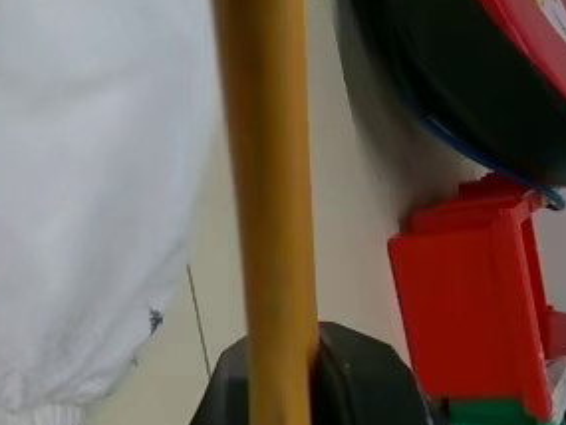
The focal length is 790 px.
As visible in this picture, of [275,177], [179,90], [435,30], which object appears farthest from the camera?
[435,30]

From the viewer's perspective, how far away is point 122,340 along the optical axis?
0.220 meters

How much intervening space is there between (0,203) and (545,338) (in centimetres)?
39.8

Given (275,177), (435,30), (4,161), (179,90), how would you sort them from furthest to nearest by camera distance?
(435,30) → (179,90) → (4,161) → (275,177)

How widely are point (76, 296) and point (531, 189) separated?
0.285m

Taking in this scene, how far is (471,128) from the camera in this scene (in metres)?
0.394

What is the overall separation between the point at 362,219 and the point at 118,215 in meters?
0.215

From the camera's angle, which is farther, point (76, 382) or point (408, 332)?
point (408, 332)

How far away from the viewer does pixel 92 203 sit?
0.226 meters

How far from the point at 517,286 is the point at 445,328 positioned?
0.161 ft

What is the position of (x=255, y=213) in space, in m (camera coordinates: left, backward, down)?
(0.002, -0.066, 0.000)

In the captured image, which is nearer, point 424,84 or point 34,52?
point 34,52

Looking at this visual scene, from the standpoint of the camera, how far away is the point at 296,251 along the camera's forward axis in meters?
0.070

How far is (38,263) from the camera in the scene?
20.5cm

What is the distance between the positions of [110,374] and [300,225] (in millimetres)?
160

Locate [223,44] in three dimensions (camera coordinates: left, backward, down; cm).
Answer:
(0.5, -6.2, -1.3)

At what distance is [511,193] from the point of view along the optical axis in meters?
0.428

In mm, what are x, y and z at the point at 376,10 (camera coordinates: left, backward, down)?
(-47, -413, -102)

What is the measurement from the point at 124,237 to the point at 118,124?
36 millimetres

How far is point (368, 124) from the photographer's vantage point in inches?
17.67

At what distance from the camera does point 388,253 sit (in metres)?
0.451

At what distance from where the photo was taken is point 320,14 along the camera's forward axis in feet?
1.364
